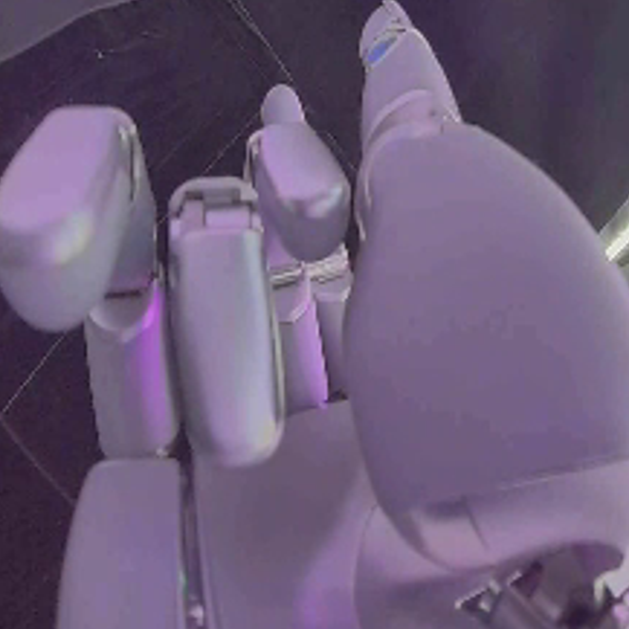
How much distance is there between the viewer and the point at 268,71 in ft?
2.687

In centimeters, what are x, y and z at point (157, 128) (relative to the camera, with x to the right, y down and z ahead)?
(-31.9, -27.1, 71.2)

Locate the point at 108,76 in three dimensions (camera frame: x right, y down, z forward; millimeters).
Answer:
(-404, -322, 633)

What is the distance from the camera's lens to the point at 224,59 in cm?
77.4

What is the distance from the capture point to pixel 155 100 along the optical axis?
2.297 feet

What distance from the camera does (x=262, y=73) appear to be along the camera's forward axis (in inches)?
32.53

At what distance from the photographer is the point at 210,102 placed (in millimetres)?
770

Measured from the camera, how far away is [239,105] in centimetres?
80.8

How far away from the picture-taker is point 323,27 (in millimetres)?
724

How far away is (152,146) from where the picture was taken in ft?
2.317

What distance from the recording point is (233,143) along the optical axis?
0.809m
